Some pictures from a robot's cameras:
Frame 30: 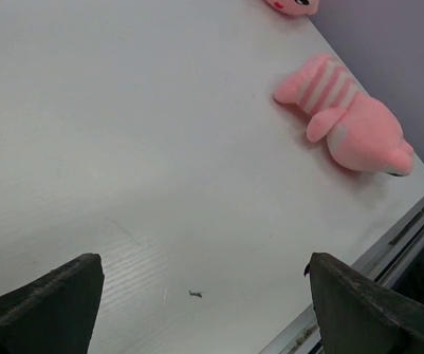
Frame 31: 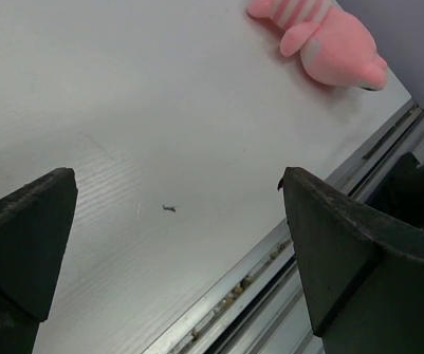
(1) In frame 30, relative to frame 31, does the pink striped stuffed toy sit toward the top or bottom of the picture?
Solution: Bottom
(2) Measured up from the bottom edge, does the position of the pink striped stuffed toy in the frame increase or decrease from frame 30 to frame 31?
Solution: Increase
